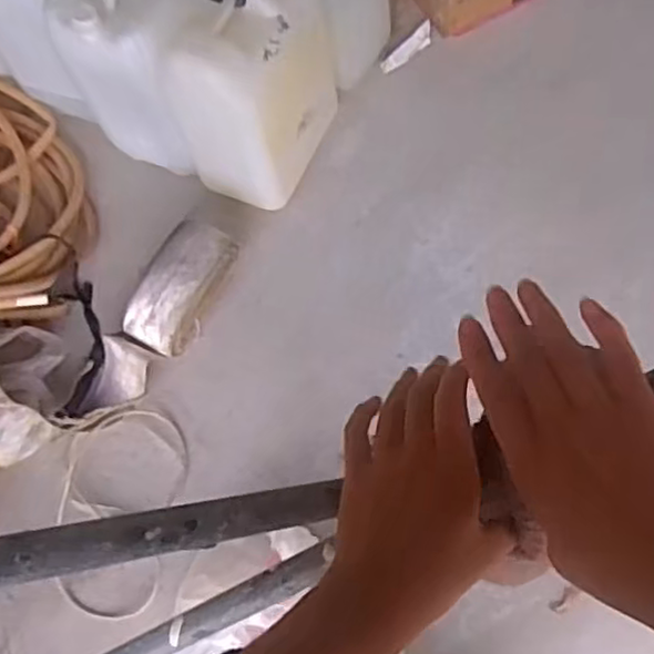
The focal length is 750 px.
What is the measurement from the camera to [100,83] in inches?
58.98

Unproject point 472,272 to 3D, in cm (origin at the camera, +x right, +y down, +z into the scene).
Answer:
(31.8, -11.6, 160.3)

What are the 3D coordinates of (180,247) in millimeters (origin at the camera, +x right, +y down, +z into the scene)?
(-256, -138, 1420)

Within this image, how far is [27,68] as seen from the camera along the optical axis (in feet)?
5.482

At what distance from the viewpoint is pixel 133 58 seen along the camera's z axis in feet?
4.562

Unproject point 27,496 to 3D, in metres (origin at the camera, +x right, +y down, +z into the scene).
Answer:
(-0.578, 0.337, 1.543)

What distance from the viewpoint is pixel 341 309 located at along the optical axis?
1606mm

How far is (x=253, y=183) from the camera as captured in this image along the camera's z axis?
60.49 inches

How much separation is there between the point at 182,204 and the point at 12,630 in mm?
884

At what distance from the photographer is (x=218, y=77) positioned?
4.468 ft

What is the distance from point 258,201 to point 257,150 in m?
0.130

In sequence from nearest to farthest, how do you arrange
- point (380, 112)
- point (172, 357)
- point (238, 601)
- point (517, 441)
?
1. point (517, 441)
2. point (238, 601)
3. point (172, 357)
4. point (380, 112)

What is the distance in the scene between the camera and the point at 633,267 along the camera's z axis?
1671mm

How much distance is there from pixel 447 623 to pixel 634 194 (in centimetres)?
97.4

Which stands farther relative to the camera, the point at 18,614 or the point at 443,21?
the point at 443,21

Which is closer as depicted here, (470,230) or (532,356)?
(532,356)

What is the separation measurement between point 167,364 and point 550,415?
4.076 ft

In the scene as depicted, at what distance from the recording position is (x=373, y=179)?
1.638m

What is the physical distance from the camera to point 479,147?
165.5 cm

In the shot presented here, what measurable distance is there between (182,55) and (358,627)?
119.3 cm

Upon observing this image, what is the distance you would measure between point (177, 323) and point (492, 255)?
0.666m

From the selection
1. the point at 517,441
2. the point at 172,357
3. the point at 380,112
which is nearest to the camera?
the point at 517,441

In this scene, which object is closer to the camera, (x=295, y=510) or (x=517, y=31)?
(x=295, y=510)
